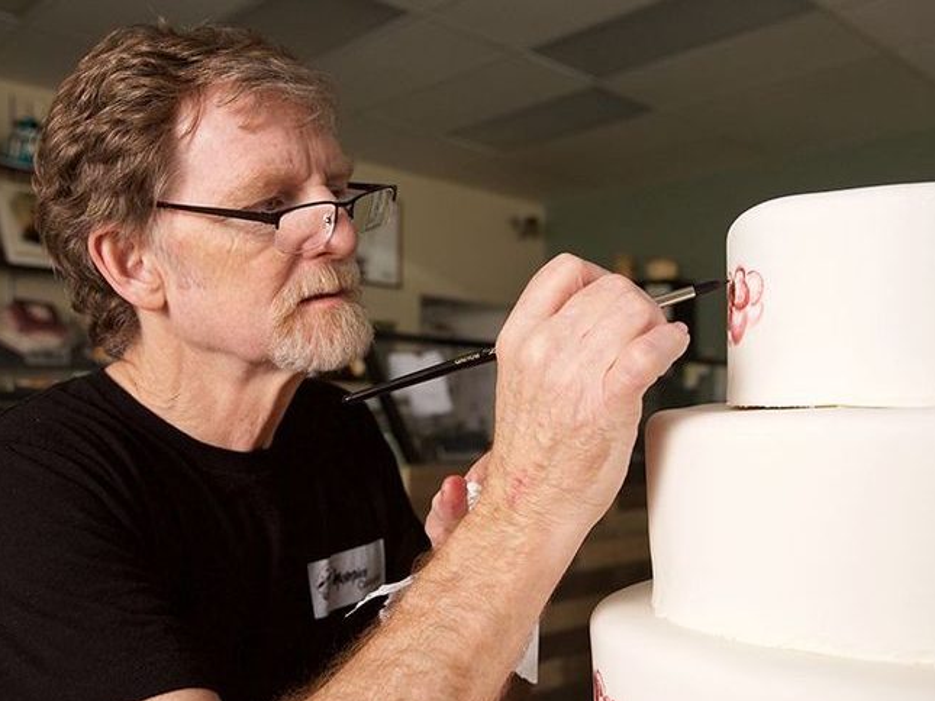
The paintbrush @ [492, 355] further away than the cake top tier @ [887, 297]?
yes

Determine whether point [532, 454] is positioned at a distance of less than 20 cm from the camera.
no

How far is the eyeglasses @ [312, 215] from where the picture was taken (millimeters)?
about 764 mm

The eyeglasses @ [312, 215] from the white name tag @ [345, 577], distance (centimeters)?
about 24.5 cm

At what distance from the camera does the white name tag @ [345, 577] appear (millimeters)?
about 844 mm

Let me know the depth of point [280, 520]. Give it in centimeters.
about 80.0 cm

